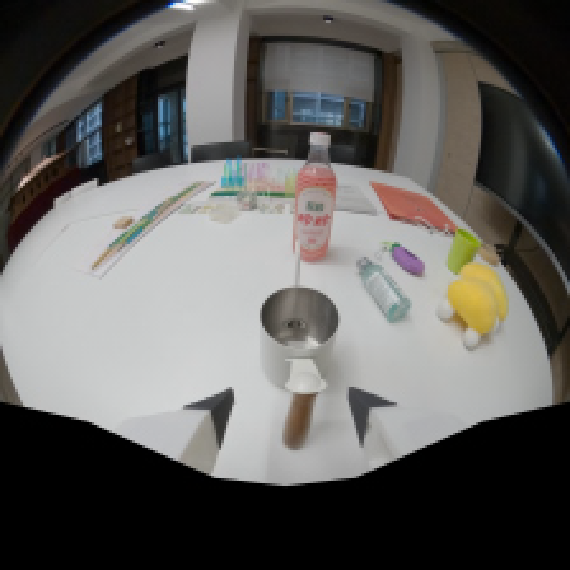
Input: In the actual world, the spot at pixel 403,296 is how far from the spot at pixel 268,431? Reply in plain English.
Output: Around 24.0 centimeters, point to point.
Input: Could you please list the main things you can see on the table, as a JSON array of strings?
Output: ["metal pot with a brown handle", "bottle with a pink label and white cap", "clear bluish-green bottle", "purple toy vegetable", "green cup", "yellow and white plush-like object", "orange folder or book", "bundle of thin colourful sticks"]
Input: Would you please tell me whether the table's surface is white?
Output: Yes, the table's surface is white.
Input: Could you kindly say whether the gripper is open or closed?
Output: The gripper is open, with its two fingers apart.
